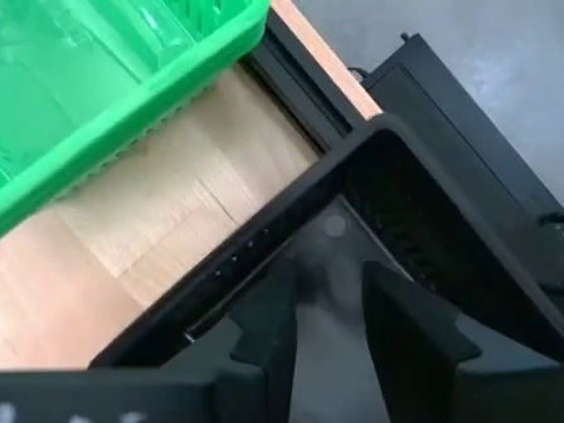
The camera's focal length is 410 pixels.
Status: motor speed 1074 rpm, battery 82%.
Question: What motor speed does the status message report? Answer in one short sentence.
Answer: The motor speed is 1074 rpm.

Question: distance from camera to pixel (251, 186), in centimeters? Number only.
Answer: 17.6

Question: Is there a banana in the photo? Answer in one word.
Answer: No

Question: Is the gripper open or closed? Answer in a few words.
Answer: It is open.

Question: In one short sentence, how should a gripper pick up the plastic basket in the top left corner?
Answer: Grip it firmly by its rim and lift it slowly, keeping it level.

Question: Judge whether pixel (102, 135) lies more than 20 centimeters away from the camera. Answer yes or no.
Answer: No.

